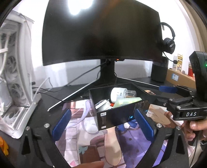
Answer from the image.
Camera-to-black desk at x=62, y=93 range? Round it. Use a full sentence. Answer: The z-distance from the camera to the black desk at x=62, y=93 is 0.39 meters.
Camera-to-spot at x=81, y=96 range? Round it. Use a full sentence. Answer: The z-distance from the camera to the spot at x=81, y=96 is 0.35 meters.
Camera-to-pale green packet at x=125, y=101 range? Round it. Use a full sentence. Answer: The z-distance from the camera to the pale green packet at x=125, y=101 is 0.19 meters.
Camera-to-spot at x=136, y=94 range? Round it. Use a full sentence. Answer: The z-distance from the camera to the spot at x=136, y=94 is 0.24 meters.
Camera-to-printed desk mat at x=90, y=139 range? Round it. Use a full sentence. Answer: The z-distance from the camera to the printed desk mat at x=90, y=139 is 0.16 meters.
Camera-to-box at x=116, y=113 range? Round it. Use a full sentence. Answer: The z-distance from the camera to the box at x=116, y=113 is 0.18 meters.
